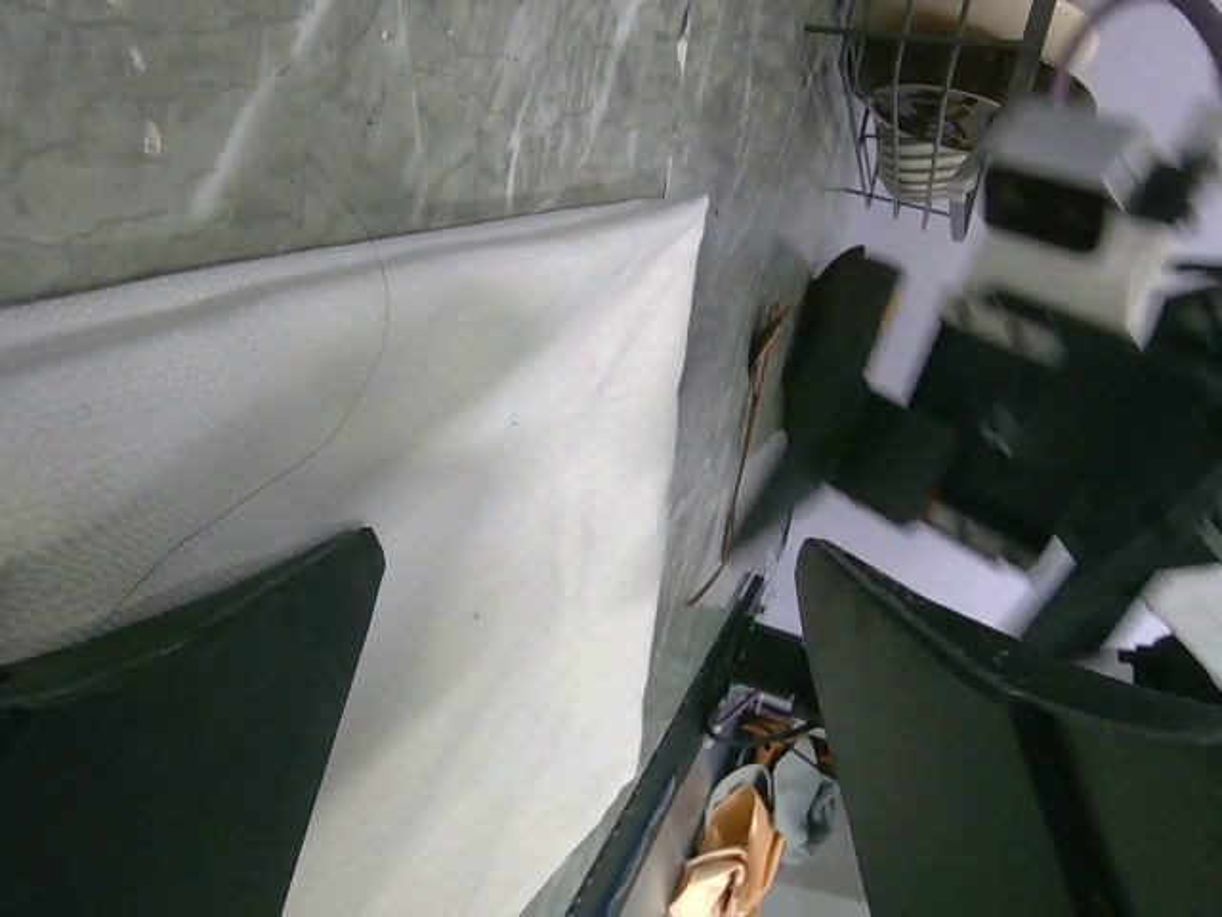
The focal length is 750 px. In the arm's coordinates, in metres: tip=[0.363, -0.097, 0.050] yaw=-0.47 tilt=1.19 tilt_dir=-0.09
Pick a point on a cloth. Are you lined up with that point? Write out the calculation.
Cloth: pixel (461, 392)
Going straight down, the gripper lands at: (414, 505)
Error right in the picture ≈ 0.020 m
Error up in the picture ≈ 0.019 m
Picture right, in the arm's axes = (cos(yaw), sin(yaw)) = (cos(-0.47), sin(-0.47)) = (0.892, -0.453)
Picture up, in the arm's axes = (-sin(yaw), cos(yaw)) = (0.453, 0.892)
Move = error right · picture right + error up · picture up = 0.020 · (0.892, -0.453) + 0.019 · (0.453, 0.892) = (0.026, 0.008) m
Goal = tip + move = (0.363, -0.097) + (0.026, 0.008) = (0.389, -0.089) m
Distance to move = √(0.026² + 0.008²) = 0.027 m
Lined up (within 0.02 m)? 0.027 ≥ 0.02, so no
